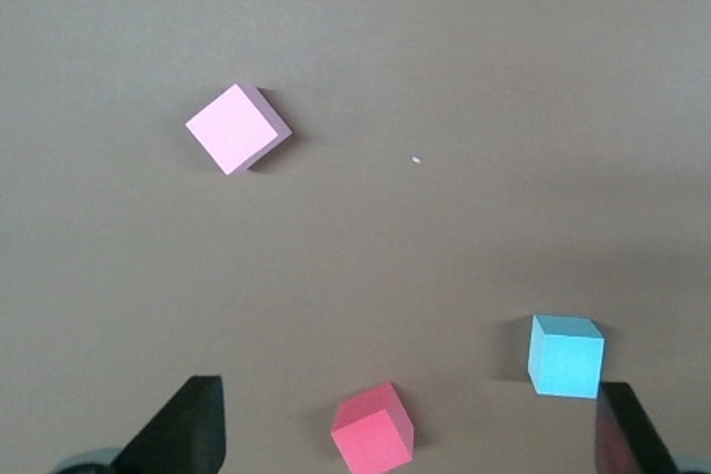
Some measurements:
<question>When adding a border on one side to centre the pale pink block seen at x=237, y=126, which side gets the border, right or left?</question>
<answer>left</answer>
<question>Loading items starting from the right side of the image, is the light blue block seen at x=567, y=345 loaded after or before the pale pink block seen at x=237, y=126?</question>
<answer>before</answer>
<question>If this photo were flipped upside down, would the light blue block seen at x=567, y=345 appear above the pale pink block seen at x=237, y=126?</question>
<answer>yes</answer>
